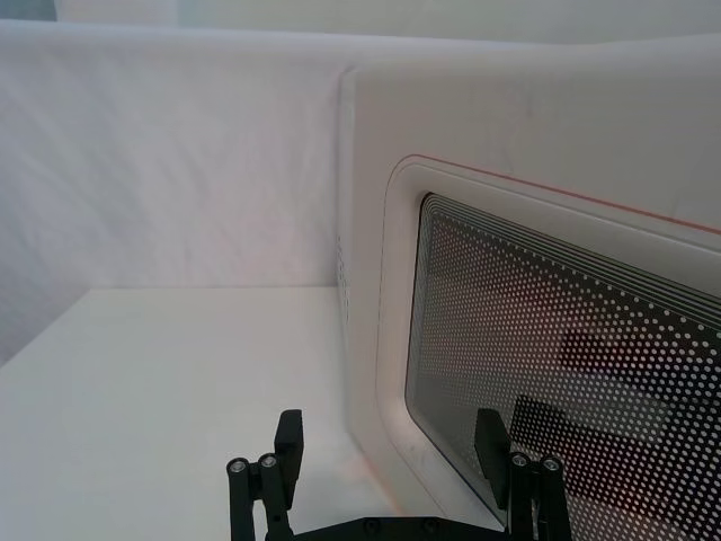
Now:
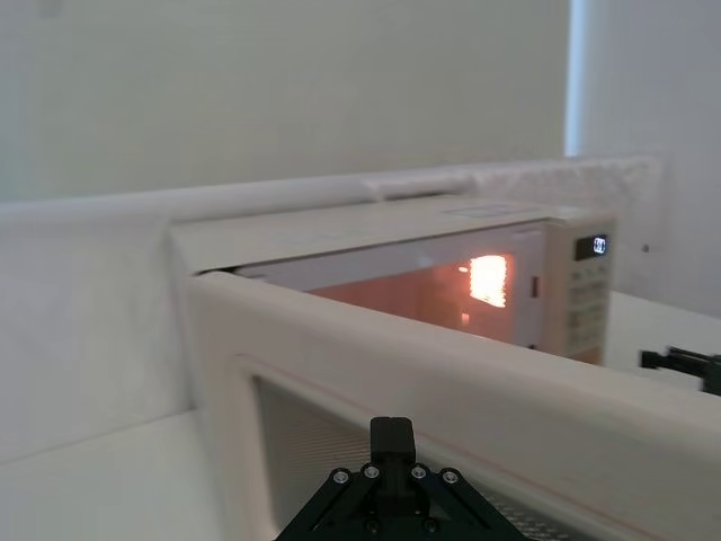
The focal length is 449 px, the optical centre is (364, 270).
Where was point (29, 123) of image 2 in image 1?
out of view
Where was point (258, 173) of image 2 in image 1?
[452, 40]
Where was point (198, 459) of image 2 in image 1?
[330, 330]
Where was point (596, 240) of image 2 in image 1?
out of view
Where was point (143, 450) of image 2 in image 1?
[280, 308]
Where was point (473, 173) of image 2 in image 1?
out of view
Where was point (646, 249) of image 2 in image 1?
out of view
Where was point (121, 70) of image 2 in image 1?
out of view
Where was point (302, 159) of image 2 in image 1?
[507, 30]
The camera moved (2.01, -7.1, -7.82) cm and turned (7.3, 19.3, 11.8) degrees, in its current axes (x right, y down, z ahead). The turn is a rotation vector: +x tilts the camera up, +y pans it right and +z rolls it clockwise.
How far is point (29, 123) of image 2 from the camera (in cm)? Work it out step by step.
In image 1: out of view, so can't triangulate
Depth by eye ≈ 54.7 cm
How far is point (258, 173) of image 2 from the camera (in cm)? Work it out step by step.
In image 1: (452, 40)
Lens distortion: small
Without the rotation = (452, 40) rotated by (-7.3, -19.3, -11.8) degrees = (258, 110)
Shift in y = 110 − 173 = -63 px
Pixels from centre = 110 − 270 = -160 px
Depth = (focal length × move down − pixels from centre × move ahead) / shift = (449 × (-7.1) − (-160) × (-7.82)) / (-63) = (-3187.9 − 1251.2) / (-63) = -4439.1 / (-63) = 70.5 cm
